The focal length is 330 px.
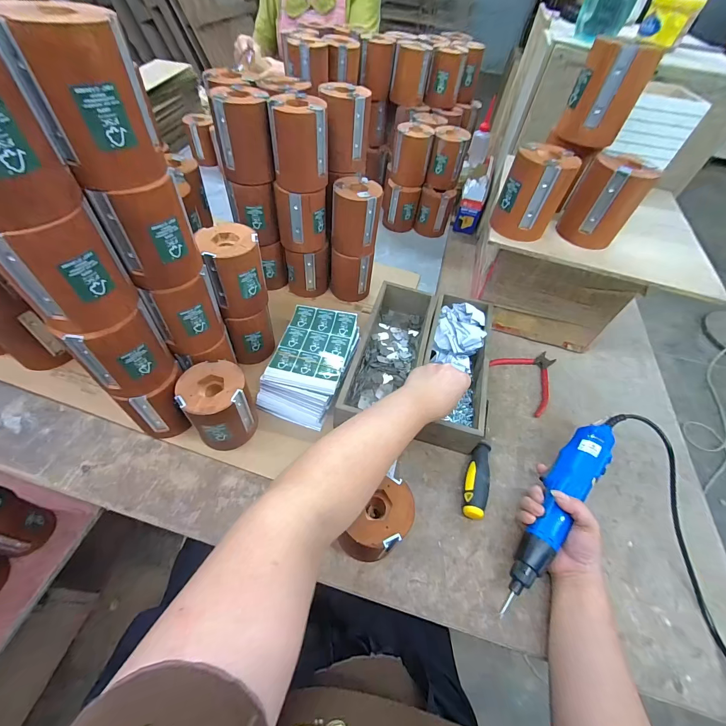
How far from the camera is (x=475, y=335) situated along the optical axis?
531mm

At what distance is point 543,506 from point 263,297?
1.490 ft

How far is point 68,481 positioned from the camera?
0.418 metres

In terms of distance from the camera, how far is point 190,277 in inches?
14.33

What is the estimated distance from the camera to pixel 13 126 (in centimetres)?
20.8

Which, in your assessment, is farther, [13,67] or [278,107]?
[278,107]

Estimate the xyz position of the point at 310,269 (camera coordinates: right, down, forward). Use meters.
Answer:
(-0.095, -0.170, 0.603)

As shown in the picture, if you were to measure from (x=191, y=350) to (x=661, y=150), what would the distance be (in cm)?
75.9

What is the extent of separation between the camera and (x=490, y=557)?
0.410 m

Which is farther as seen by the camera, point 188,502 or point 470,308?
point 470,308

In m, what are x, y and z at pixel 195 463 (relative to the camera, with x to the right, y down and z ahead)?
(-0.225, 0.136, 0.445)

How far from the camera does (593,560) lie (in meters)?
0.366

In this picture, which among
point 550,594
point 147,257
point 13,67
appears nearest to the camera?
point 13,67

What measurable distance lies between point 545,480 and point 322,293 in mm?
483

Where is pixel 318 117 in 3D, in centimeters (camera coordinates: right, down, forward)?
(-5.8, -32.1, 43.8)

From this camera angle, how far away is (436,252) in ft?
2.593

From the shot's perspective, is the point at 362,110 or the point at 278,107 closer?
the point at 278,107

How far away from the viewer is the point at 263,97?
451 mm

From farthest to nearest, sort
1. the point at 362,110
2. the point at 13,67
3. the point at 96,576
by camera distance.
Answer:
the point at 96,576 > the point at 362,110 > the point at 13,67

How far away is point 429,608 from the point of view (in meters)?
0.374

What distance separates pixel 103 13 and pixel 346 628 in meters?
0.586

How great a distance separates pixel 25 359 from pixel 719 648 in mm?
952

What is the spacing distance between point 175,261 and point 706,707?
0.716 meters
